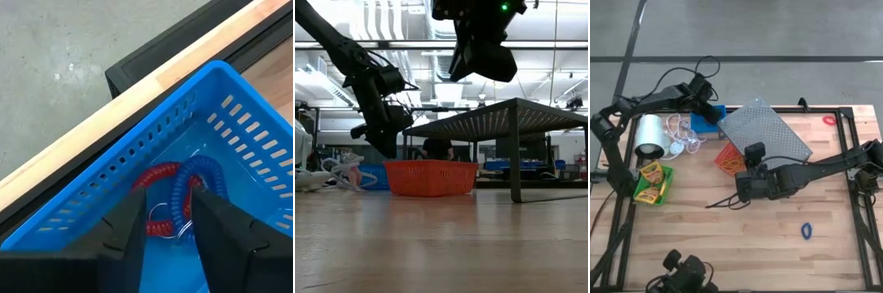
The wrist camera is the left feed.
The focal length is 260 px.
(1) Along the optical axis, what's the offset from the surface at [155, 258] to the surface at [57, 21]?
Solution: The surface at [57, 21] sits 0.953 m further back.
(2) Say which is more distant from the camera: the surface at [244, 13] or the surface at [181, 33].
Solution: The surface at [181, 33] is farther.
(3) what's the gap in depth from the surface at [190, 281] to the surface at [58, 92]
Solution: The surface at [58, 92] is farther by 0.895 m.
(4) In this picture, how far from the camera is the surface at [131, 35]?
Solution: The depth is 1.107 m.
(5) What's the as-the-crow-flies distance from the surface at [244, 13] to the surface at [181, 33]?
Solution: approx 0.392 m
